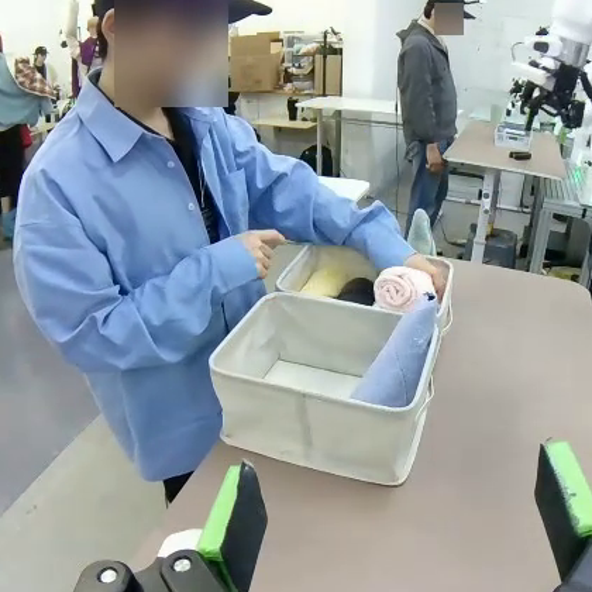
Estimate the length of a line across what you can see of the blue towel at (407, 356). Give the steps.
True span ~ 6.1 cm
Edge pixels: (386, 343), (424, 366)
Span in pixels = sqrt((424 - 386)**2 + (366 - 343)**2) = 44 px
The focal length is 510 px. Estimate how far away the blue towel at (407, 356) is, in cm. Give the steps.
Depth = focal length * true span / span in pixels = 510 * 6.1 / 44 = 70.7 cm
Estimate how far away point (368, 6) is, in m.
3.50
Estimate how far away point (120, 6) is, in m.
0.50
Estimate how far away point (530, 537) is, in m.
0.59
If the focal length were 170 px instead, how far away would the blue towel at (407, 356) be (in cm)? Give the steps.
Depth = focal length * true span / span in pixels = 170 * 6.1 / 44 = 23.6 cm
